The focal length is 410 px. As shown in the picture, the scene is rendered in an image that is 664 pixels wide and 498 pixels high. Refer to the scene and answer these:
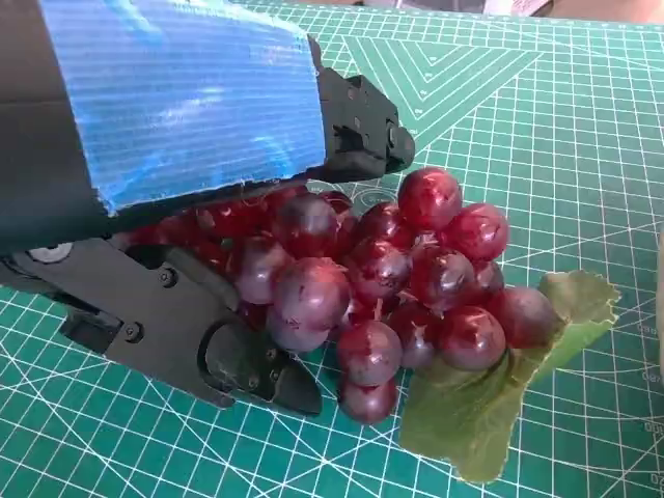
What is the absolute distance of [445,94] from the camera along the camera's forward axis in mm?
240

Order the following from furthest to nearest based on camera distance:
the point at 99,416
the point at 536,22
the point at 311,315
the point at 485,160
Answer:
the point at 536,22 > the point at 485,160 > the point at 99,416 > the point at 311,315

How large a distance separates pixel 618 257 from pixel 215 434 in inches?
6.82

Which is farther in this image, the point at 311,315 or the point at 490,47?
the point at 490,47

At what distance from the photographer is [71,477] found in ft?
0.450

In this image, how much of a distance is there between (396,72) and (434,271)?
0.590 feet

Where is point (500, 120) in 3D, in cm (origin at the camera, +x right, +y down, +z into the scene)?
(9.4, -7.2, 22.3)

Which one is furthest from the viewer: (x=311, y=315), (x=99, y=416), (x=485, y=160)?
(x=485, y=160)

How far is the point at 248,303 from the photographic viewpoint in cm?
11.2

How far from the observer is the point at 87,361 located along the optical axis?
6.32 inches

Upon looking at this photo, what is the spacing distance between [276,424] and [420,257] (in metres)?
0.077

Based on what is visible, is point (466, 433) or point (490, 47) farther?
point (490, 47)

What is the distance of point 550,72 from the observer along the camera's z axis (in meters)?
0.247

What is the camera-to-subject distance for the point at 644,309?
153mm

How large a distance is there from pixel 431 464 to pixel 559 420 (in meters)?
0.045

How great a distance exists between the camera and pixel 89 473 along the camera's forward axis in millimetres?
138

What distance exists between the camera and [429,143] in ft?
0.707

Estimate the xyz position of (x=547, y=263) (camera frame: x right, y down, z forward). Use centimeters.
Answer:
(9.0, 0.5, 16.8)

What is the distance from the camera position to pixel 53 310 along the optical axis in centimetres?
17.5

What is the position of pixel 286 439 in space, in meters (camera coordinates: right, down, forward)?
(-0.015, 0.064, 0.139)

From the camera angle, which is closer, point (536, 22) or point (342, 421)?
point (342, 421)

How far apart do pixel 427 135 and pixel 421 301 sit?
12.2 centimetres

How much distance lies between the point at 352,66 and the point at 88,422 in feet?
0.785
